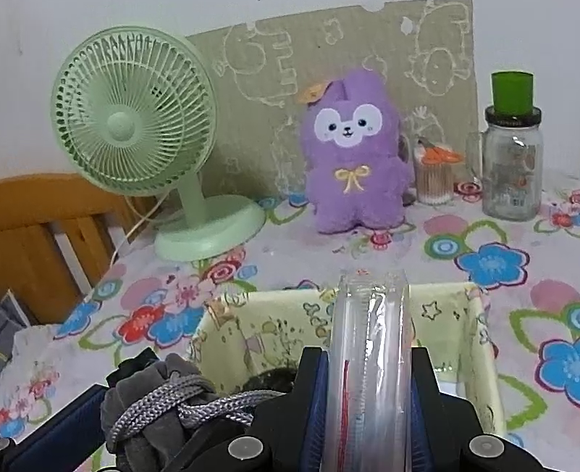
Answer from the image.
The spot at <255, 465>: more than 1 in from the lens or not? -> Yes.
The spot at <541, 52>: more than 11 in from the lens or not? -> Yes.
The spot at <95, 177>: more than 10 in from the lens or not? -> Yes.
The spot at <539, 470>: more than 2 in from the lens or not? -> Yes.
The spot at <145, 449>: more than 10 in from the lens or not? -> No.
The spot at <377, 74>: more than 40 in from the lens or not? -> No.
